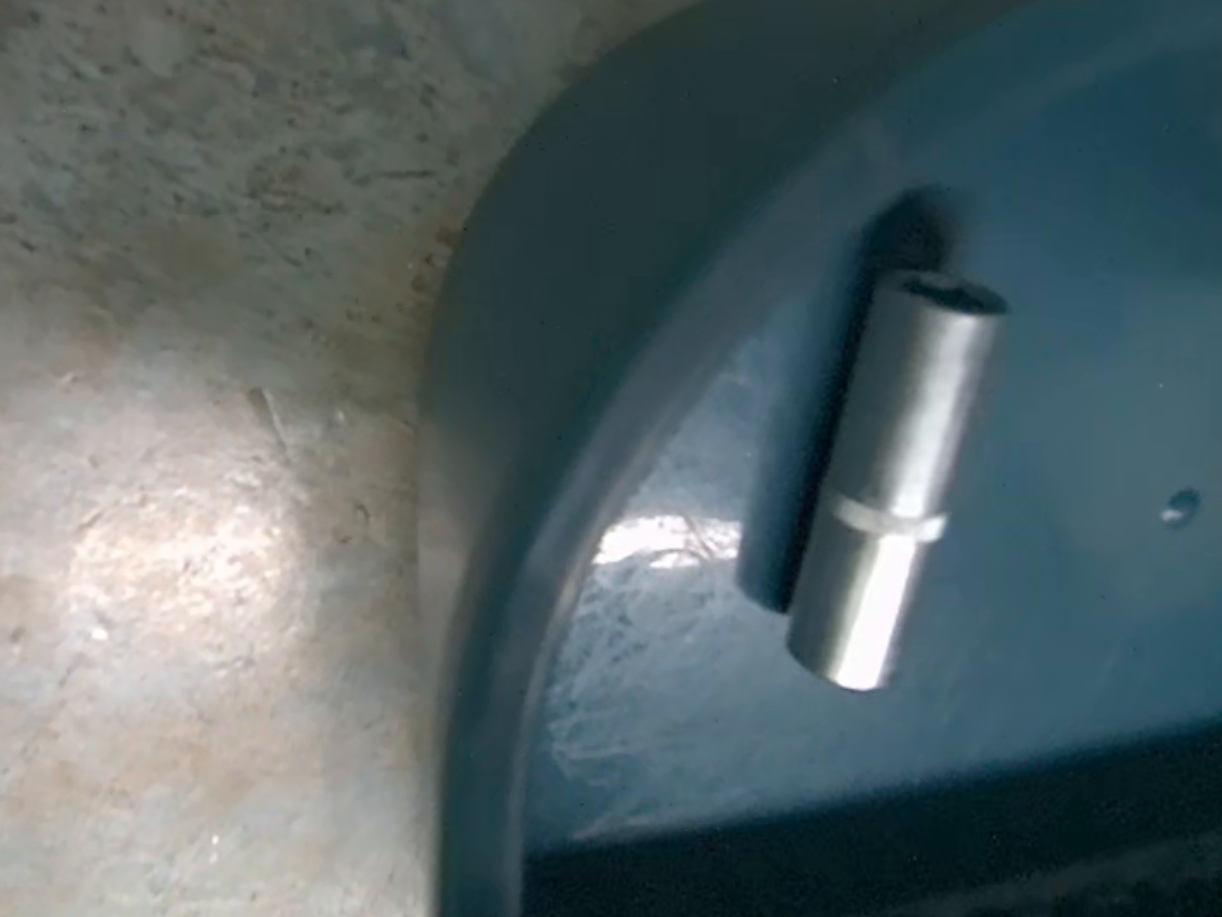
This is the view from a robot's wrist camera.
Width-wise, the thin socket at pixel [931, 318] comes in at 1.5 centimetres.
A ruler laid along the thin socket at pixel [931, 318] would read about 5.1 centimetres.
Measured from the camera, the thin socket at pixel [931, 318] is 13.3 centimetres away.
